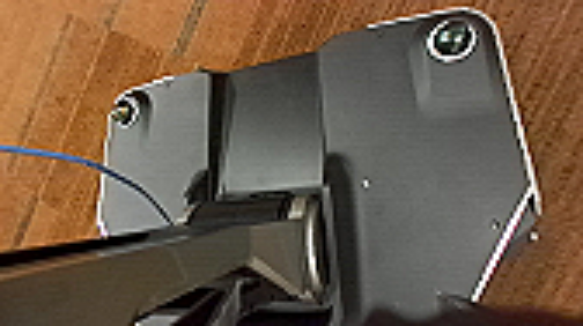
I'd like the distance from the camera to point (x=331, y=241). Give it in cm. Around 39 cm.
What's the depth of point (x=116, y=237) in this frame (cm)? Somewhere near 19 cm.
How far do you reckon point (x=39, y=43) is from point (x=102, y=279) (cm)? Roughly 128 cm in a straight line.
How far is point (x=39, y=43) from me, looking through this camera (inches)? I'd say 42 in.
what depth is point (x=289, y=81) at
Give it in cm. I'd estimate 50 cm.
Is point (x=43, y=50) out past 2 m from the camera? nope
